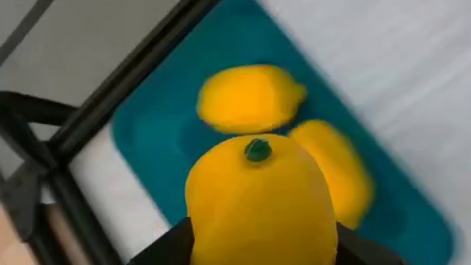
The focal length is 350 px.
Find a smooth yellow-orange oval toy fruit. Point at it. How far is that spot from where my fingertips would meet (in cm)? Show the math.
Where the fingertips would meet: pixel (255, 238), depth ≈ 11.0 cm
Smooth yellow-orange oval toy fruit: pixel (259, 206), depth ≈ 8.3 cm
Ahead = object depth - fingertip depth = 8.3 - 11.0 = -2.7 cm
Right of the fingertips ≈ -0.1 cm
Down from the fingertips ≈ -1.2 cm
Distance = sqrt(ahead^2 + right^2 + down^2) = sqrt((-2.7)^2 + (-0.1)^2 + (-1.2)^2) = 3.0 cm
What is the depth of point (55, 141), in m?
0.31
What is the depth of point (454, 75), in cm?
20.8
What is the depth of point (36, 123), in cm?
33.9
